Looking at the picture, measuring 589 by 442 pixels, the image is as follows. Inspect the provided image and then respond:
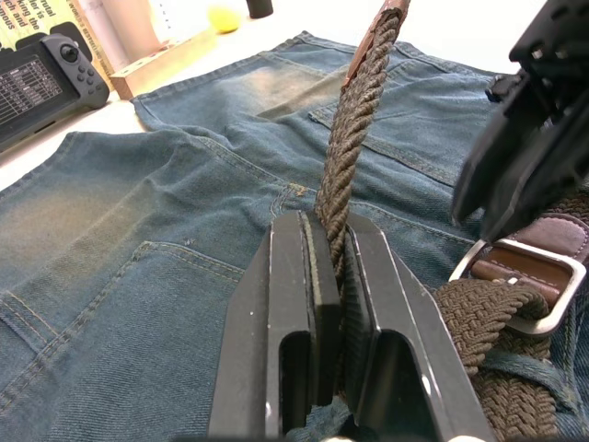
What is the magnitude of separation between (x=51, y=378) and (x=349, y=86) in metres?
0.22

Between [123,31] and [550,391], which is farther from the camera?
[123,31]

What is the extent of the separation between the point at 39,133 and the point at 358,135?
556 mm

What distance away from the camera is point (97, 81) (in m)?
0.51

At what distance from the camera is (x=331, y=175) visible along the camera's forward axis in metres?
0.08

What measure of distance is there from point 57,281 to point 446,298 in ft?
0.85

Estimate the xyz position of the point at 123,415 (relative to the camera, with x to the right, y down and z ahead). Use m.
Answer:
(-0.084, 0.096, 0.173)

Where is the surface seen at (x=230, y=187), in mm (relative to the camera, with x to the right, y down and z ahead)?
(-52, -27, 290)

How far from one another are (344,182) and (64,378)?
0.671 feet

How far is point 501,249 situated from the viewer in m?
0.17

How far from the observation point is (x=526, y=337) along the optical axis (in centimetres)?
13.8

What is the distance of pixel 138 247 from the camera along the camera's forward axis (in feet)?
0.86

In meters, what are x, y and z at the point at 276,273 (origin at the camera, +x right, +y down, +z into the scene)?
(-0.003, 0.010, 0.066)

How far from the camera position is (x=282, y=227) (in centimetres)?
7.7

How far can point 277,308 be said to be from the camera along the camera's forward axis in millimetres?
60

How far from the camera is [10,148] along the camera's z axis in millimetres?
464

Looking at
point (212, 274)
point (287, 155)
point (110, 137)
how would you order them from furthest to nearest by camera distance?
point (110, 137) > point (287, 155) > point (212, 274)

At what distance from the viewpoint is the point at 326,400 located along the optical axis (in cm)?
6.9

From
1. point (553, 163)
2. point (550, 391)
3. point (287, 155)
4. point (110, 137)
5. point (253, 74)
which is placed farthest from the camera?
point (253, 74)

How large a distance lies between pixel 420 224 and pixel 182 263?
6.21 inches

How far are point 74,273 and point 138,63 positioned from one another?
1.291 feet

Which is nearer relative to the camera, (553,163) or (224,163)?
(553,163)

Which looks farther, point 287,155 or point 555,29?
point 287,155
